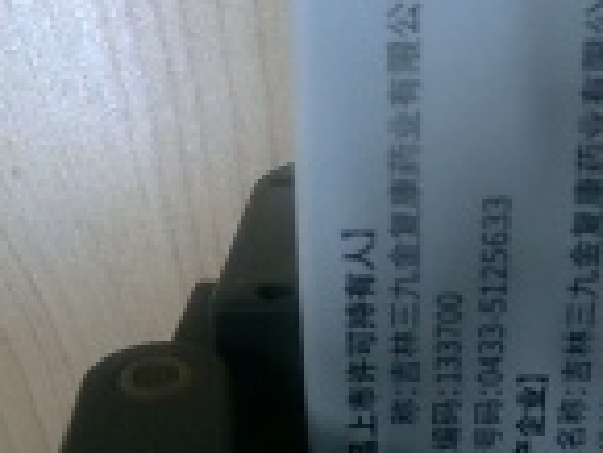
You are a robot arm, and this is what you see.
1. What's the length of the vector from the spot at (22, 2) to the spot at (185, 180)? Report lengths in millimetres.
38
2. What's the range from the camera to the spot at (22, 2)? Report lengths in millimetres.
145
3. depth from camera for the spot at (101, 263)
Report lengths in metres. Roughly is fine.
0.16
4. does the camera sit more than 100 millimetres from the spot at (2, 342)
Yep.
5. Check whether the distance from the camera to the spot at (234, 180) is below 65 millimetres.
Nope.
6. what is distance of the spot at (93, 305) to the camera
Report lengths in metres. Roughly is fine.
0.17
